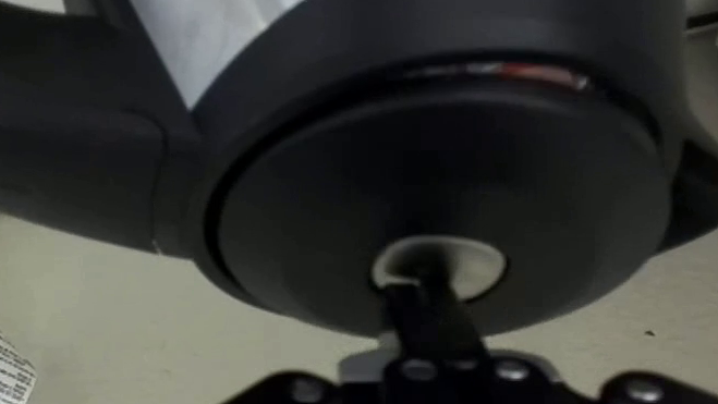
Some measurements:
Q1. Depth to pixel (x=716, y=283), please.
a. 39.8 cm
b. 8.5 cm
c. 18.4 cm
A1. a

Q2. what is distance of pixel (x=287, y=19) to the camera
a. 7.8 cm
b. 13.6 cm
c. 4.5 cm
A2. b

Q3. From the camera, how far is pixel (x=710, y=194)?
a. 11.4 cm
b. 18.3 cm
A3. b

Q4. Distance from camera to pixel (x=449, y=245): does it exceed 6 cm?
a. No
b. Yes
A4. b

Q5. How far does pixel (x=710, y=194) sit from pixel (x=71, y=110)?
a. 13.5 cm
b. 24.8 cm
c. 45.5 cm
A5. a

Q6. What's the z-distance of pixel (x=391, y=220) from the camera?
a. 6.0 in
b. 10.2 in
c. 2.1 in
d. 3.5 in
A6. a

